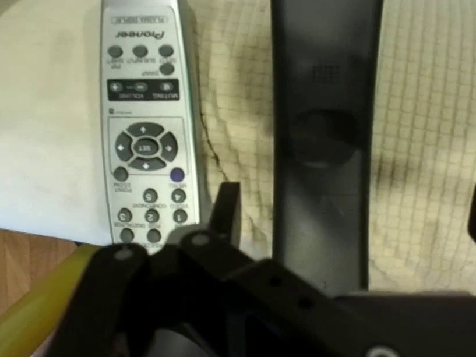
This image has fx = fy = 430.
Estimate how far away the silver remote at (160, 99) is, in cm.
21.0
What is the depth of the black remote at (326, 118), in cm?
19.7
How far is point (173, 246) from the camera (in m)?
0.118
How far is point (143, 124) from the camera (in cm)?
20.6
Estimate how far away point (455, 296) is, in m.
0.097
